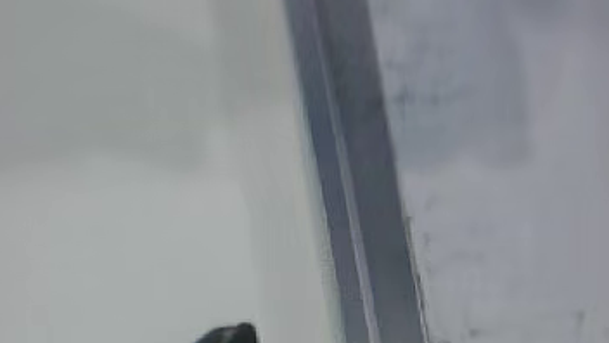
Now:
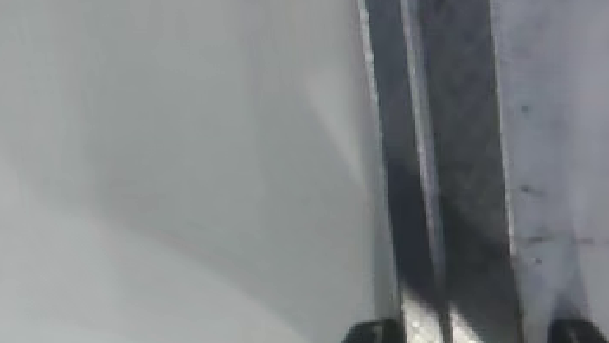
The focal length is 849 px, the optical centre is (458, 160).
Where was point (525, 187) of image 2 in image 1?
[408, 74]
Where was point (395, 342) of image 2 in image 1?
on the gripper
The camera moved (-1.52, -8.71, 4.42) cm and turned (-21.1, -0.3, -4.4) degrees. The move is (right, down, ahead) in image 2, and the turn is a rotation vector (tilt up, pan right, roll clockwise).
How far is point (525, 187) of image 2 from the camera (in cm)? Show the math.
In image 1: (408, 74)
Lens distortion: small
With the camera's turn undone = (408, 74) rotated by (21.1, 0.3, 4.4) degrees = (428, -274)
Shift in y = -274 - 187 = -461 px
Pixels from centre = -274 - 160 = -434 px
Depth = (focal length × move down - pixels from centre × move ahead) / shift = (849 × (-8.71) - (-434) × 4.42) / (-461) = (-7394.79 - (-1918.28)) / (-461) = -5476.51 / (-461) = 11.9 cm
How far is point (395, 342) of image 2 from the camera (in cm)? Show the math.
In image 1: it moves with the camera, so can't triangulate
Depth by eye ≈ 11.3 cm
